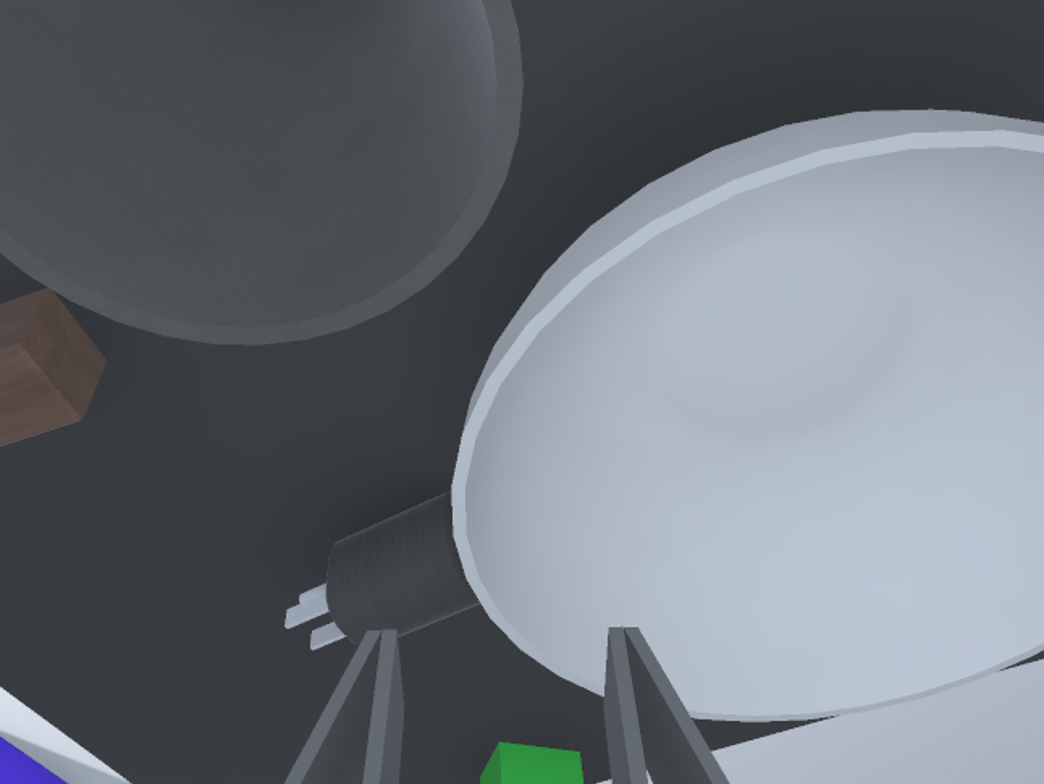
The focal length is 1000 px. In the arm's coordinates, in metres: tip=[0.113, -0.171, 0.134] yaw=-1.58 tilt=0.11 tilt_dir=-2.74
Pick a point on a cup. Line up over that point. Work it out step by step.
Cup: pixel (214, 107)
Spot straight below the gripper: (466, 106)
Error right in the image ≈ -0.043 m
Error up in the image ≈ 0.027 m
Image right, in the arm's axes = (cos(yaw), sin(yaw)) = (cos(-1.58), sin(-1.58)) = (-0.009, -1.000)
Image up, in the arm's axes = (-sin(yaw), cos(yaw)) = (1.000, -0.009)
Move = error right · image right + error up · image up = -0.043 · (-0.009, -1.000) + 0.027 · (1.000, -0.009) = (0.027, 0.043) m
New position = tip + move = (0.113, -0.171) + (0.027, 0.043) = (0.140, -0.128) m
Distance to move = √(0.027² + 0.043²) = 0.051 m
Lined up before moving (within 0.02 m)? 0.051 ≥ 0.02, so no
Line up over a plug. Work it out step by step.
Plug: pixel (390, 577)
Spot straight below the gripper: (466, 106)
Error right in the image ≈ -0.027 m
Error up in the image ≈ -0.128 m
Image right, in the arm's axes = (cos(yaw), sin(yaw)) = (cos(-1.58), sin(-1.58)) = (-0.009, -1.000)
Image up, in the arm's axes = (-sin(yaw), cos(yaw)) = (1.000, -0.009)
Move = error right · image right + error up · image up = -0.027 · (-0.009, -1.000) + (-0.128) · (1.000, -0.009) = (-0.128, 0.028) m
New position = tip + move = (0.113, -0.171) + (-0.128, 0.028) = (-0.015, -0.143) m
Distance to move = √((-0.128)² + 0.028²) = 0.131 m
Lined up before moving (within 0.02 m)? 0.131 ≥ 0.02, so no
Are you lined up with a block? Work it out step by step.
Block: pixel (20, 367)
Spot straight below the gripper: (466, 106)
Error right in the image ≈ -0.109 m
Error up in the image ≈ -0.049 m
Image right, in the arm's axes = (cos(yaw), sin(yaw)) = (cos(-1.58), sin(-1.58)) = (-0.009, -1.000)
Image up, in the arm's axes = (-sin(yaw), cos(yaw)) = (1.000, -0.009)
Move = error right · image right + error up · image up = -0.109 · (-0.009, -1.000) + (-0.049) · (1.000, -0.009) = (-0.048, 0.109) m
New position = tip + move = (0.113, -0.171) + (-0.048, 0.109) = (0.065, -0.062) m
Distance to move = √((-0.048)² + 0.109²) = 0.119 m
Lined up (within 0.02 m)? 0.119 ≥ 0.02, so no
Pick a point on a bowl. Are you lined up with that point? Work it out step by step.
Bowl: pixel (789, 422)
Spot straight below the gripper: (466, 106)
Error right in the image ≈ 0.089 m
Error up in the image ≈ -0.098 m
Image right, in the arm's axes = (cos(yaw), sin(yaw)) = (cos(-1.58), sin(-1.58)) = (-0.009, -1.000)
Image up, in the arm's axes = (-sin(yaw), cos(yaw)) = (1.000, -0.009)
Move = error right · image right + error up · image up = 0.089 · (-0.009, -1.000) + (-0.098) · (1.000, -0.009) = (-0.099, -0.088) m
New position = tip + move = (0.113, -0.171) + (-0.099, -0.088) = (0.014, -0.259) m
Distance to move = √((-0.099)² + (-0.088)²) = 0.132 m
Lined up (within 0.02 m)? 0.132 ≥ 0.02, so no
